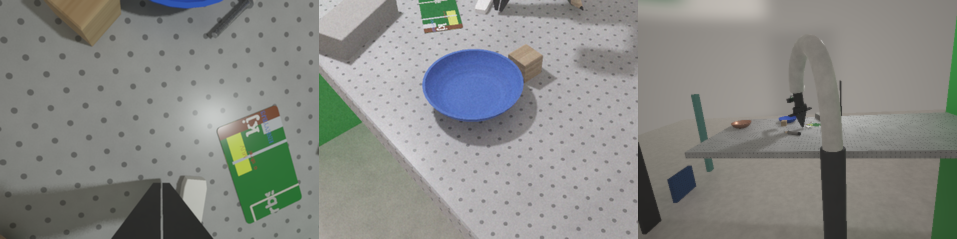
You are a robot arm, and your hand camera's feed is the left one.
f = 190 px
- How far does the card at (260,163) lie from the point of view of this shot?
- 15.0 centimetres
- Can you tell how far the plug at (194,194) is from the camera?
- 13.6 centimetres
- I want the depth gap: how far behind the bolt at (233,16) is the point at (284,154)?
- 2.2 centimetres
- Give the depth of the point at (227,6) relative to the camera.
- 13.6 centimetres
